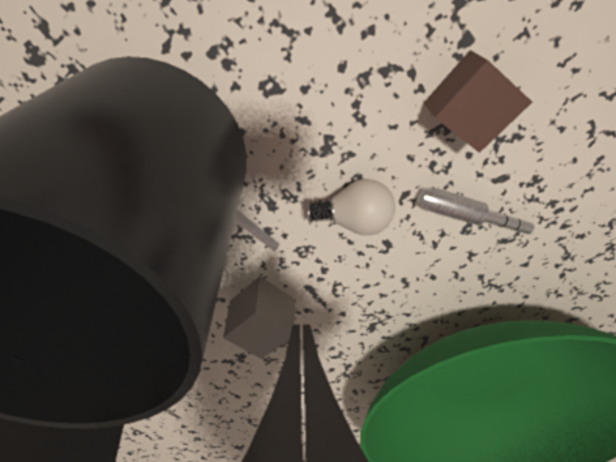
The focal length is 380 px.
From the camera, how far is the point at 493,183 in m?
0.189

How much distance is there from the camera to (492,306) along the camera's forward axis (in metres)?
0.241

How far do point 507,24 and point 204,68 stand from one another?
11.9cm

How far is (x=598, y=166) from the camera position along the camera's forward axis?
0.185 metres

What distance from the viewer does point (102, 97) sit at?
11.2cm

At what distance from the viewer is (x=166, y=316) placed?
14.5cm

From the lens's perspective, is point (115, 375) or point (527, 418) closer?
point (115, 375)

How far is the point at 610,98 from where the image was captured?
165mm

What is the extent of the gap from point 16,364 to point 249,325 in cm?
10.5

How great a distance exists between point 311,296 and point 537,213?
131 mm

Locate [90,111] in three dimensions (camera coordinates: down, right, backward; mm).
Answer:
(-32, -59, -103)

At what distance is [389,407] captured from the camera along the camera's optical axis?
0.277m

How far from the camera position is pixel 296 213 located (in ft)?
0.646

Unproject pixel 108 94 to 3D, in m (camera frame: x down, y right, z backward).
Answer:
(-0.041, -0.060, -0.114)

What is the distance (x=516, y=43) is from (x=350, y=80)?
0.066 metres
